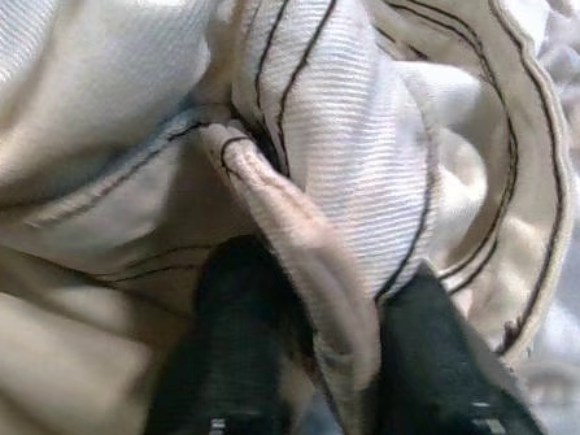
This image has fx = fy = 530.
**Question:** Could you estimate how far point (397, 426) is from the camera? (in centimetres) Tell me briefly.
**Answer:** Somewhere near 6.1 cm.

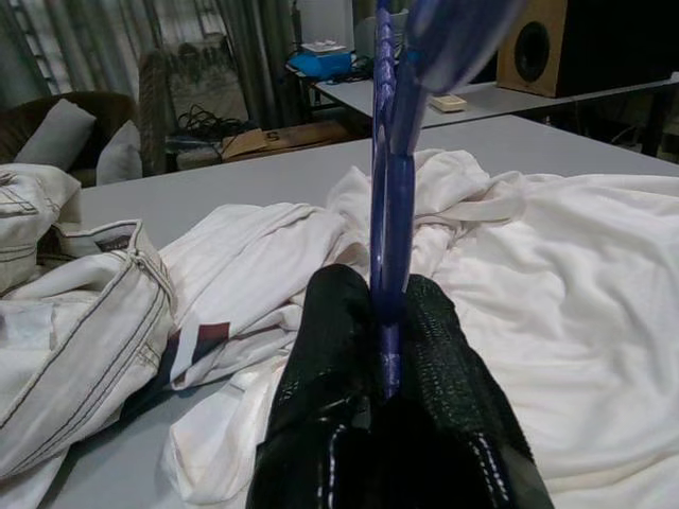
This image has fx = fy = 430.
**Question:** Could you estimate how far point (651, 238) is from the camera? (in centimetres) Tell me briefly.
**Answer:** Somewhere near 28.6 cm.

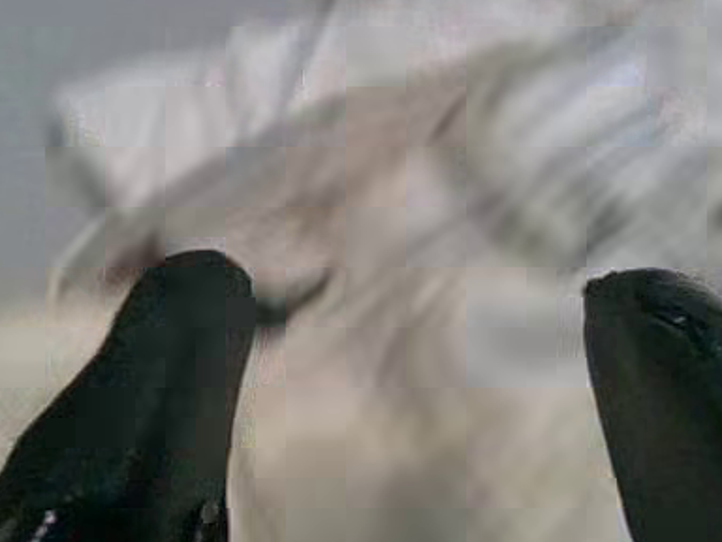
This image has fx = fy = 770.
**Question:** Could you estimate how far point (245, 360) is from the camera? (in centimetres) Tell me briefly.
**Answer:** Somewhere near 9.9 cm.

